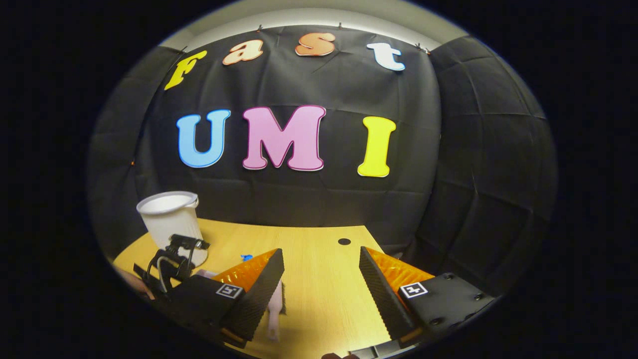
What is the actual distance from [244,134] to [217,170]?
237mm

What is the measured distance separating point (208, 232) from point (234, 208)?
0.197 m

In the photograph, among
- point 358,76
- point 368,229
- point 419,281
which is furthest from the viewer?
point 368,229

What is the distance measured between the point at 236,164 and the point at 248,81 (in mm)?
450

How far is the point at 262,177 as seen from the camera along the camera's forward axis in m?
0.662

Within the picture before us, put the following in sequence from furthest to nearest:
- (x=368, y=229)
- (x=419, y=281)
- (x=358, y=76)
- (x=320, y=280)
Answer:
(x=368, y=229) > (x=358, y=76) > (x=320, y=280) > (x=419, y=281)

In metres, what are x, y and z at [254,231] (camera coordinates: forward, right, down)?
(0.677, -0.306, 0.255)

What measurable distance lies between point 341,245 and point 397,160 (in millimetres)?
499

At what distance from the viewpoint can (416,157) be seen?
676 millimetres

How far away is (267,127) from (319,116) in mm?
221

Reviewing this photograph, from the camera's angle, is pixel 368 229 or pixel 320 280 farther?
pixel 368 229

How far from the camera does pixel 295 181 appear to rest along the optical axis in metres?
0.678

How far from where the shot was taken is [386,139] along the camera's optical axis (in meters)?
0.648

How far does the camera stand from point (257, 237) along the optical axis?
2.061 ft

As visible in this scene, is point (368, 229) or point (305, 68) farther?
point (368, 229)

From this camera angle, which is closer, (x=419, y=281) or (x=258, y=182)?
(x=419, y=281)

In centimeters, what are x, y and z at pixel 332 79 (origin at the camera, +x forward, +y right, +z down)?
(56.0, 5.6, -52.2)

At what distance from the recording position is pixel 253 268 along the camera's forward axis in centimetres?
9.5

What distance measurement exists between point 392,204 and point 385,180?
150 millimetres

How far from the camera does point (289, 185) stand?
2.234 ft

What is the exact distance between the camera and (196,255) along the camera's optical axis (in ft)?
1.141

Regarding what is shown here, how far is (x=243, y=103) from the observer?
56.1 cm

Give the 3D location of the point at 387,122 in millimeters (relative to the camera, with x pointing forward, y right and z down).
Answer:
(626, 302, -312)
